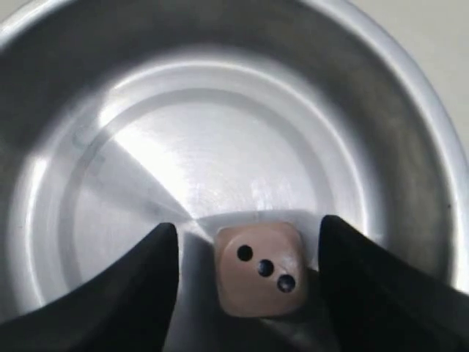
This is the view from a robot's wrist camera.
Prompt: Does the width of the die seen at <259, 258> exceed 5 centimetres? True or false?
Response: false

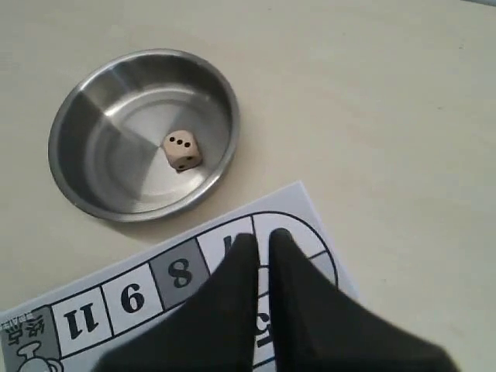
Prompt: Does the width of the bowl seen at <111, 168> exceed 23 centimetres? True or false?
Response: false

